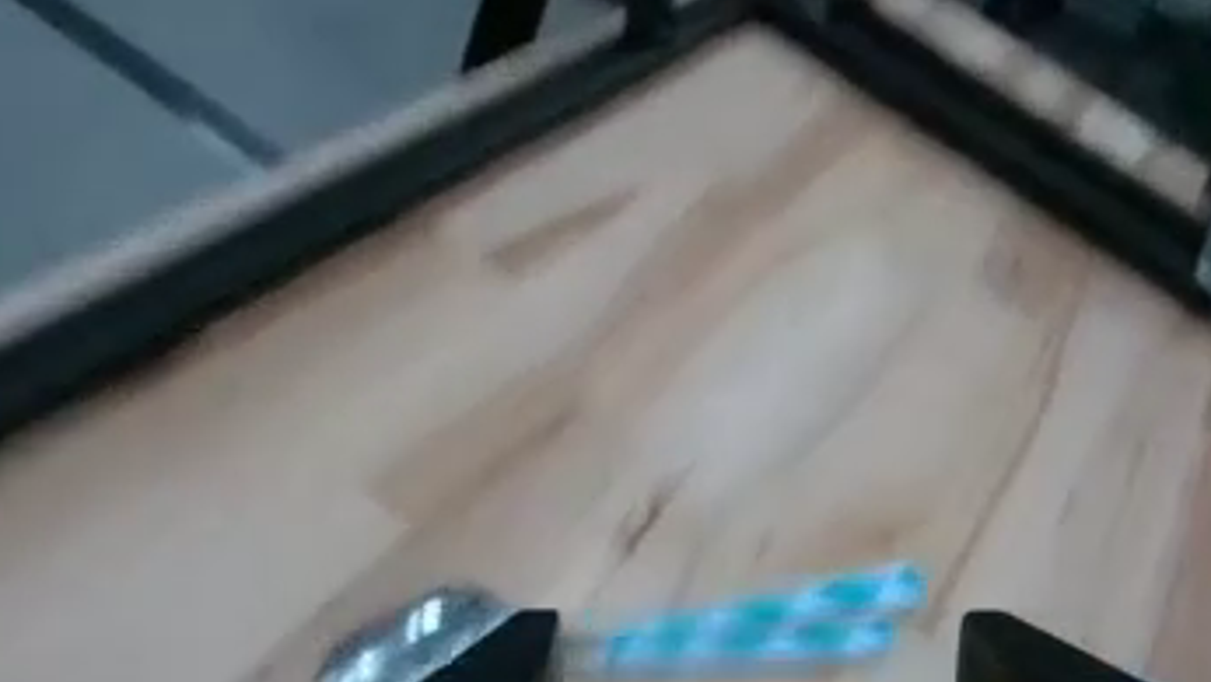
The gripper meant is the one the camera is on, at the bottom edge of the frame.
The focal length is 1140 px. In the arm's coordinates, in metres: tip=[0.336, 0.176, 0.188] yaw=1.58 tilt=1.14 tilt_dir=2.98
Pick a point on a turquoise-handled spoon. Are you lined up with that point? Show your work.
Turquoise-handled spoon: at (701, 638)
Where the gripper would land if lowered straight down: below the picture
Offset right in the picture ≈ 0.069 m
Offset up in the picture ≈ 0.137 m
Picture right, in the arm's axes = (cos(yaw), sin(yaw)) = (cos(1.58), sin(1.58)) = (-0.009, 1.000)
Picture up, in the arm's axes = (-sin(yaw), cos(yaw)) = (-1.000, -0.009)
Move = offset right × picture right + offset up × picture up = 0.069 × (-0.009, 1.000) + 0.137 × (-1.000, -0.009) = (-0.138, 0.068) m
New position = tip + move = (0.336, 0.176) + (-0.138, 0.068) = (0.198, 0.244) m
Distance to move = √((-0.138)² + 0.068²) = 0.154 m
Lined up (within 0.02 m)? 0.154 ≥ 0.02, so no
